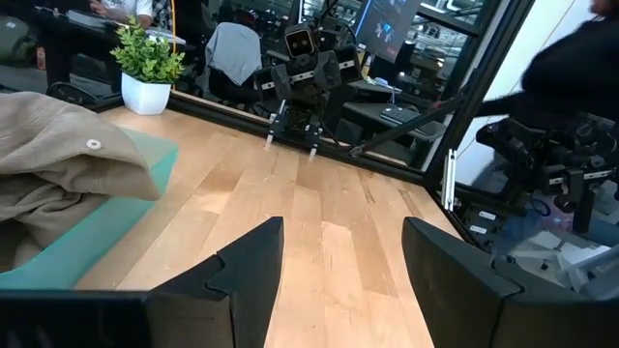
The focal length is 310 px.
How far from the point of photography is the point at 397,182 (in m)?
0.79

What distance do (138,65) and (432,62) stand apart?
3589 millimetres

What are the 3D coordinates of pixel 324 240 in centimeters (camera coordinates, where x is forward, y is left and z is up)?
(43.6, -1.7, -8.8)

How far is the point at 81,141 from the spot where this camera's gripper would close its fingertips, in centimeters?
20.2

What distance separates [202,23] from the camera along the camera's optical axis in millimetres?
3230

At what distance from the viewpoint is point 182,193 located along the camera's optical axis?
42.9 centimetres

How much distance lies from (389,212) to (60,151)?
1.671 feet

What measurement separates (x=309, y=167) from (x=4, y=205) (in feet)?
1.70

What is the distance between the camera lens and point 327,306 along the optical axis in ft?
1.06

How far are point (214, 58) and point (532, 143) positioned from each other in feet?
10.09

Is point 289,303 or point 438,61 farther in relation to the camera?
point 438,61

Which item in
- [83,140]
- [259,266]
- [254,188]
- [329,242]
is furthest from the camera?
[254,188]

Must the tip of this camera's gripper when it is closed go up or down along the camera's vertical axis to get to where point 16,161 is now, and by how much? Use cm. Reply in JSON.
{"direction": "up", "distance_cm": 2.8}

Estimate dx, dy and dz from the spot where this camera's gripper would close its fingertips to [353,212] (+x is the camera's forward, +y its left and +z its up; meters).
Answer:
(0.438, -0.061, -0.042)

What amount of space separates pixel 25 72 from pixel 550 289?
427.1 cm

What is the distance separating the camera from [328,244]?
0.43 metres

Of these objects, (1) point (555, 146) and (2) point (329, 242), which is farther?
(1) point (555, 146)

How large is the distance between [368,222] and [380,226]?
0.02m

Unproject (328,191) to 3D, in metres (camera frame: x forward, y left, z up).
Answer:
(0.594, -0.030, -0.028)

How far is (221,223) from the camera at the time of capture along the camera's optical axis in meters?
0.40

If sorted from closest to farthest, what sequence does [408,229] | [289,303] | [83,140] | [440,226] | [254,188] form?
[408,229]
[83,140]
[289,303]
[254,188]
[440,226]

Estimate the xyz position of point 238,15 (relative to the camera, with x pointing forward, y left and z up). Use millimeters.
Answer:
(3283, 781, 1697)

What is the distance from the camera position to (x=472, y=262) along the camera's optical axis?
70mm

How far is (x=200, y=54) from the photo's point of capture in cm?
327.9

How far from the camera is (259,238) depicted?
0.09 metres

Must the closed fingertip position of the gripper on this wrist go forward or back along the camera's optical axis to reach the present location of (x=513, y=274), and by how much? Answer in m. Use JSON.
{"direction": "back", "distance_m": 0.045}
